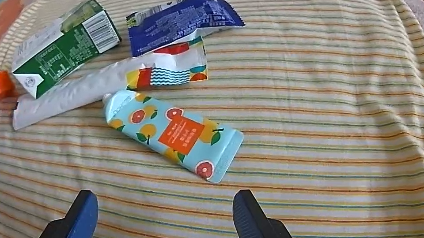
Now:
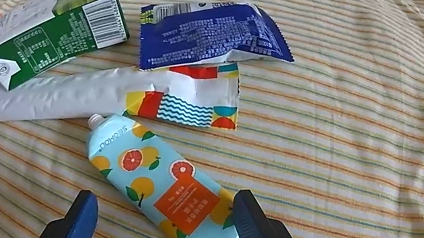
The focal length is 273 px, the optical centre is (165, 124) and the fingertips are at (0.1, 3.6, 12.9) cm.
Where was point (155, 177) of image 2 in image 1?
[156, 122]
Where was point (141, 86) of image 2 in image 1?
[136, 66]
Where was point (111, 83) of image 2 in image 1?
[114, 71]
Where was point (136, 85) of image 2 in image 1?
[132, 67]
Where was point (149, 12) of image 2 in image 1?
[132, 18]
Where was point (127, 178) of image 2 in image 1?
[136, 127]
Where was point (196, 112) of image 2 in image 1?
[177, 75]
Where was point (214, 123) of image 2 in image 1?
[191, 79]
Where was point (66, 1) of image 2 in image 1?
[69, 22]
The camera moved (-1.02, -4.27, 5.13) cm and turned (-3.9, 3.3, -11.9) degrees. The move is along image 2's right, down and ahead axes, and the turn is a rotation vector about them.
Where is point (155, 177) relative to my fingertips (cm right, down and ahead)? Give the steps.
Same point in image 1: (156, 122)
Lens distortion: small
Corrected for the turn = (156, 122) rotated by (3.9, -3.3, 11.9) degrees = (143, 100)
Disparity in y = 100 - 177 = -77 px
Pixels from centre = 100 - 124 = -24 px
Depth = (focal length * move down - pixels from centre * move ahead) / disparity = (273 * (-4.27) - (-24) * 5.13) / (-77) = (-1165.71 - (-123.12)) / (-77) = -1042.59 / (-77) = 13.5 cm
Right of the camera = (x - centre x) * depth / focal length = (155 - 165) * 13.5 / 273 = -0.5 cm
Down from the camera = (y - centre y) * depth / focal length = (177 - 124) * 13.5 / 273 = 2.6 cm
Offset = (right, down, depth) - fingertips = (-0.5, 2.6, 13.5) - (0.1, 3.6, 12.9) = (-0.6, -1.0, 0.6) cm
Between the fingers? maybe
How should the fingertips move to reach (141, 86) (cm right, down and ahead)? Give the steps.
Same point in image 1: (136, 66)
Lens distortion: small
Corrected for the turn = (136, 66) rotated by (3.9, -3.3, 11.9) degrees = (134, 39)
Disparity in y = 39 - 86 = -47 px
Pixels from centre = 39 - 124 = -85 px
Depth = (focal length * move down - pixels from centre * move ahead) / disparity = (273 * (-4.27) - (-85) * 5.13) / (-47) = (-1165.71 - (-436.05)) / (-47) = -729.66 / (-47) = 15.5 cm
Right of the camera = (x - centre x) * depth / focal length = (141 - 165) * 15.5 / 273 = -1.4 cm
Down from the camera = (y - centre y) * depth / focal length = (86 - 124) * 15.5 / 273 = -2.2 cm
Offset = (right, down, depth) - fingertips = (-1.4, -2.2, 15.5) - (0.1, 3.6, 12.9) = (-1.5, -5.8, 2.6) cm
Between the fingers? no
